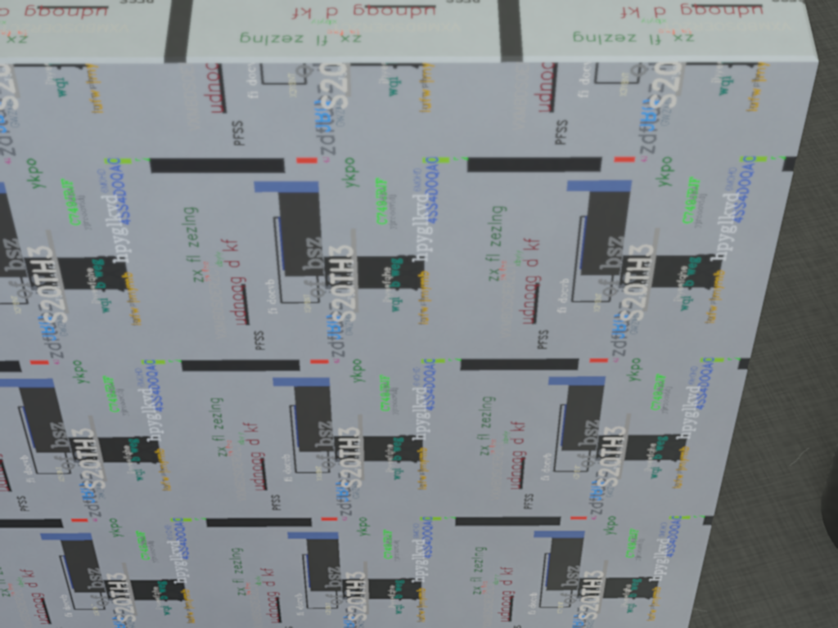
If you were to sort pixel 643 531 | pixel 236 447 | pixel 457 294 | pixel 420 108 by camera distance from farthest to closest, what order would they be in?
pixel 643 531 → pixel 236 447 → pixel 457 294 → pixel 420 108

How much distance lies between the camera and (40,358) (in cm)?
38.9

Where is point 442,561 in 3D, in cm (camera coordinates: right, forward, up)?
(0.6, 45.2, -6.4)

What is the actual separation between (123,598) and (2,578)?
3.2cm

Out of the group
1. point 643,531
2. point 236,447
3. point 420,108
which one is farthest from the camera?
point 643,531

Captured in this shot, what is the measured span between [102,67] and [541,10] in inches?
3.27

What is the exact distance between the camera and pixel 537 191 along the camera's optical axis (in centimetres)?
35.0

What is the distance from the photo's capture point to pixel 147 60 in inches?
12.75

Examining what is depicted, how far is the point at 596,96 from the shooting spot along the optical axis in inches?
13.02

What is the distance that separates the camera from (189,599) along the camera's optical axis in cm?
46.5

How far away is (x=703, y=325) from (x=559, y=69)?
0.08 metres

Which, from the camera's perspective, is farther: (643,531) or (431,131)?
(643,531)

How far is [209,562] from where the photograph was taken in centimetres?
45.2

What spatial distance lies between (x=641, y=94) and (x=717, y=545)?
1.007ft

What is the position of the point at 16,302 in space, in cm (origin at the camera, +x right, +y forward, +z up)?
(-8.6, 37.4, 0.2)

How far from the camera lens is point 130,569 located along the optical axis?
0.45m

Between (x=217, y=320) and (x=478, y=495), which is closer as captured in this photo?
(x=217, y=320)

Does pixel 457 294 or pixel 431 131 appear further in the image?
pixel 457 294

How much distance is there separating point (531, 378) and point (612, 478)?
0.04m

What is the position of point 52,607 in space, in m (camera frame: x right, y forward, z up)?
(-0.098, 0.468, -0.078)

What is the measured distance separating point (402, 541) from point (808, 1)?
1.459 feet

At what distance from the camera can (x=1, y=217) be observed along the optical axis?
35.5cm

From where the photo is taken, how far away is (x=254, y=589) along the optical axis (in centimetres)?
46.2
